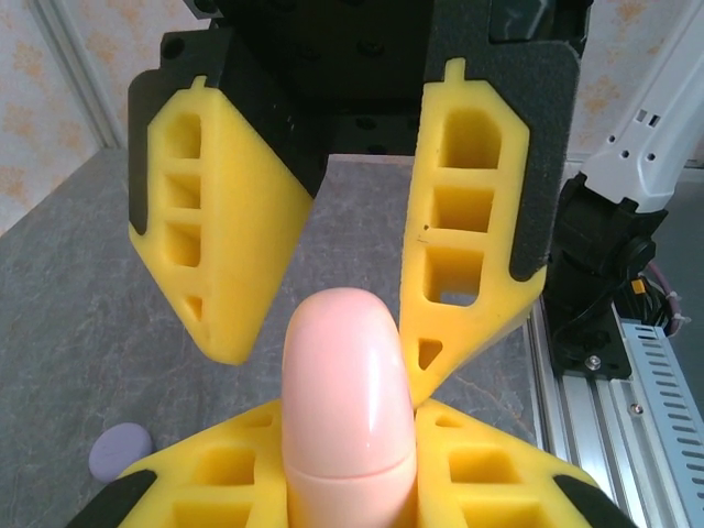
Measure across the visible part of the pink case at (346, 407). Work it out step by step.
Real span: about 1.9 cm
Edges: (282, 407), (411, 407)
Span in pixels = 411 - 282 = 129 px
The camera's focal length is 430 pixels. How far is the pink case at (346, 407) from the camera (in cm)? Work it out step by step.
Distance from the camera = focal length * real span / span in pixels = 430 * 1.9 / 129 = 6.3 cm
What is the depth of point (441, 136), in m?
0.077
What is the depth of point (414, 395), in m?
0.082
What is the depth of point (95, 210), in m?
0.642
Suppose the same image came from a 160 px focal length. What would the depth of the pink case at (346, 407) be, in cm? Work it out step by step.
Distance from the camera = focal length * real span / span in pixels = 160 * 1.9 / 129 = 2.4 cm
